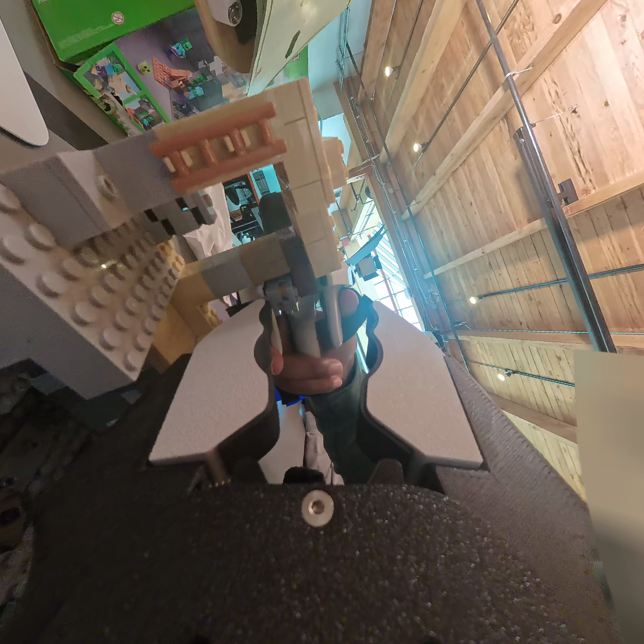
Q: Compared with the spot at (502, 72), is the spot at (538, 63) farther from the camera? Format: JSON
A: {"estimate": false}
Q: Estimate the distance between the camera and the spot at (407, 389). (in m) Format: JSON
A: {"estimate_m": 0.08}
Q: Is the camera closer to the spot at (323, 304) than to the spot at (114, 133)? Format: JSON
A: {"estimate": true}
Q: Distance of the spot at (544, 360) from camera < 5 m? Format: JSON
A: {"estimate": true}
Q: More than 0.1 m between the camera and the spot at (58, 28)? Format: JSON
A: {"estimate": true}
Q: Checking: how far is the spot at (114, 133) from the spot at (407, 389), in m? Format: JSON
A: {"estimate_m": 0.45}
